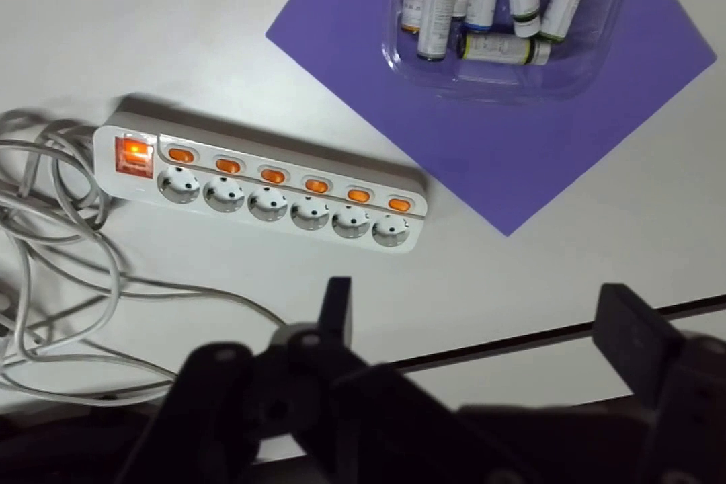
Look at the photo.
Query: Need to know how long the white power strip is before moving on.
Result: 31.2 cm.
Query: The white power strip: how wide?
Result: 8.2 cm.
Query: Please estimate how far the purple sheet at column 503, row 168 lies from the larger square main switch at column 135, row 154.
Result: 35.6 cm.
